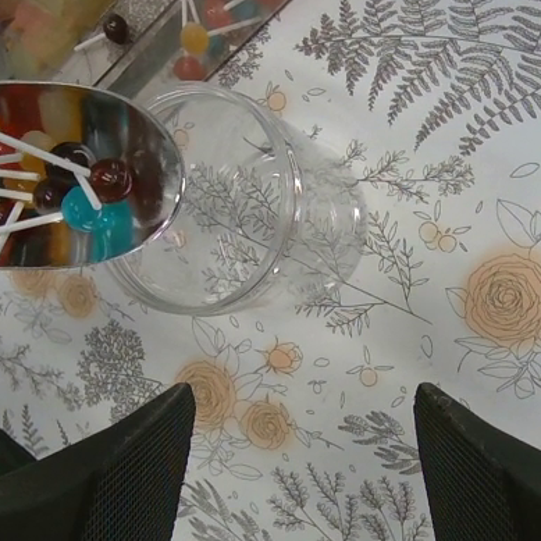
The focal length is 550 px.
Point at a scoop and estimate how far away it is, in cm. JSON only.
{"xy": [46, 175], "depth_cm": 18.0}
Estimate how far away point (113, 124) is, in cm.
16.5
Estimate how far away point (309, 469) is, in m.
0.29
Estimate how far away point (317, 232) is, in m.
0.28
